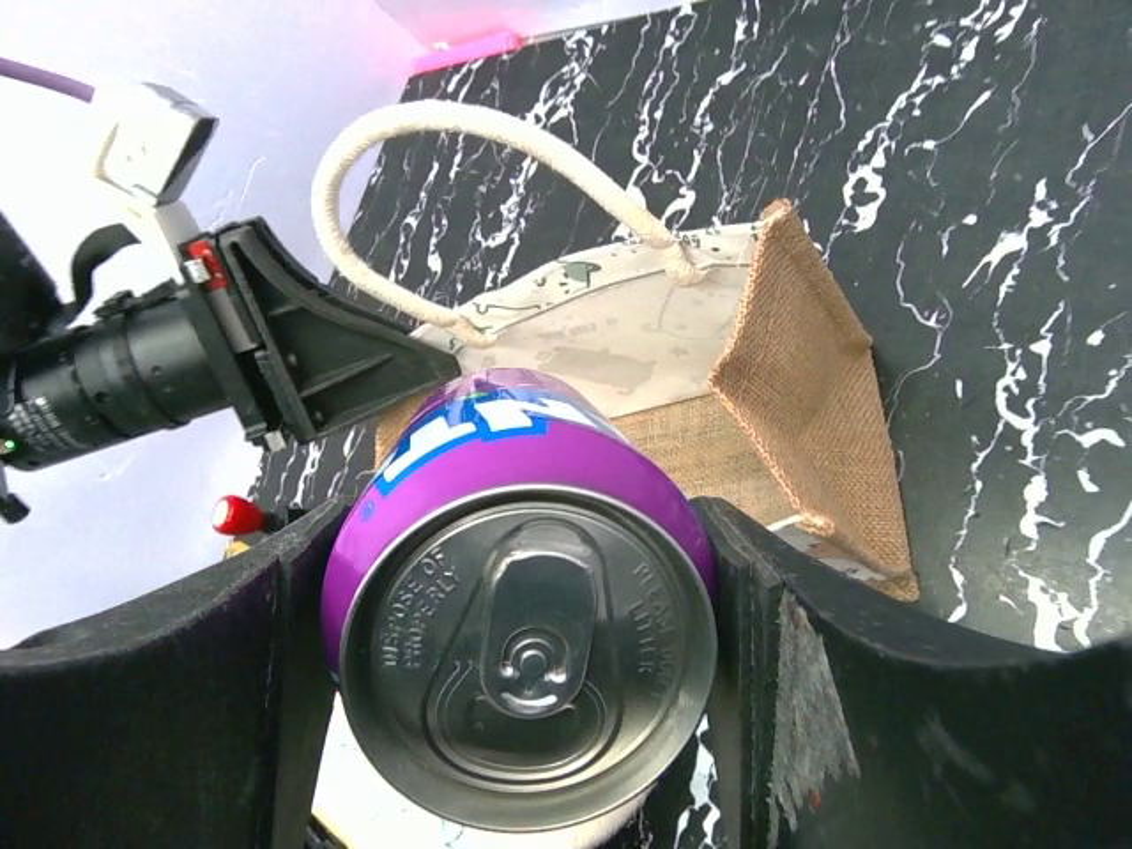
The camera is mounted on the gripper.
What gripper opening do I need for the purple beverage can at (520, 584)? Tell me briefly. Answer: My estimate is 2.5 inches.
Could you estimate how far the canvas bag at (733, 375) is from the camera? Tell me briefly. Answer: Close to 9.8 inches.
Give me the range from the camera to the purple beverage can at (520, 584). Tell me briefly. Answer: It's roughly 3.8 inches from the lens.
